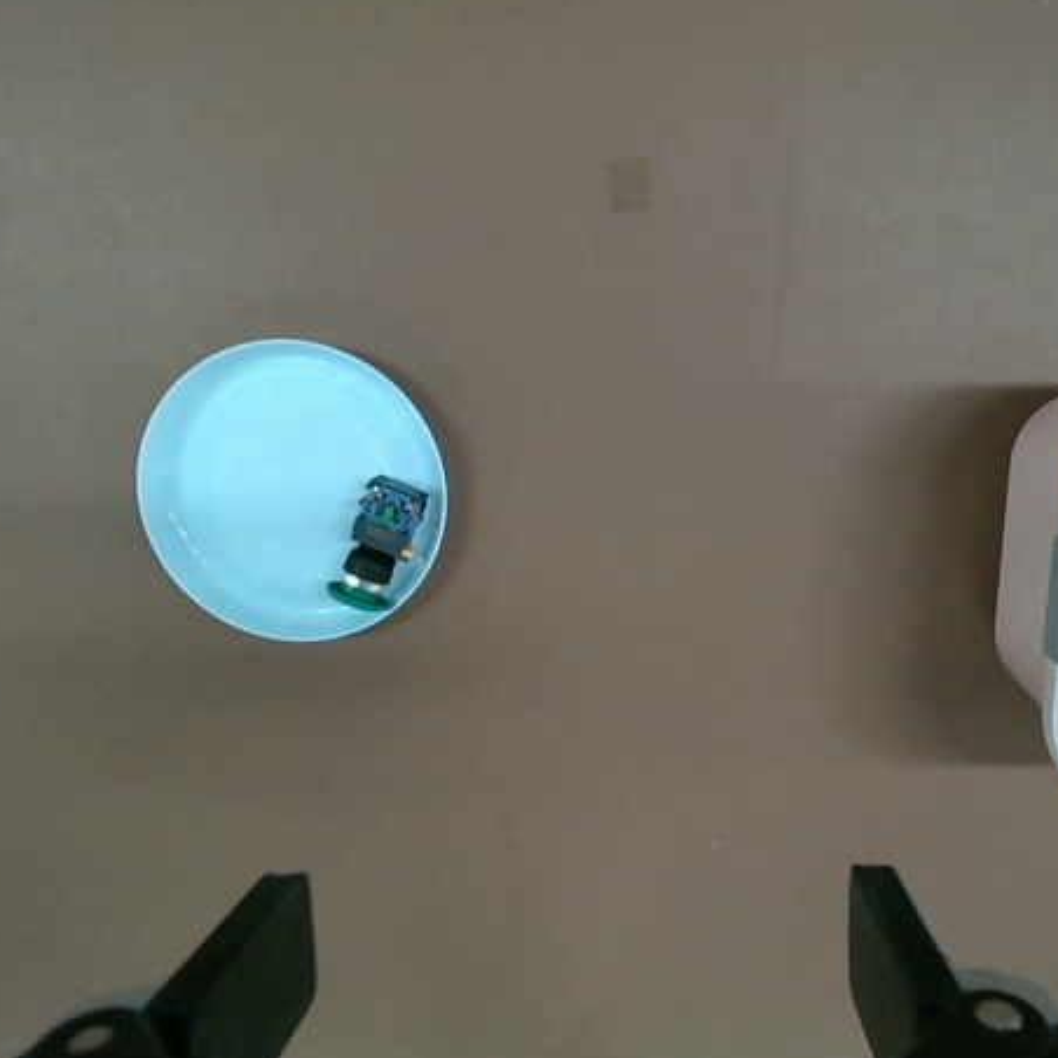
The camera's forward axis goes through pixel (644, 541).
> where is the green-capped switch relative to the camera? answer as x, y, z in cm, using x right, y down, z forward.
(-15.7, 0.0, 54.1)
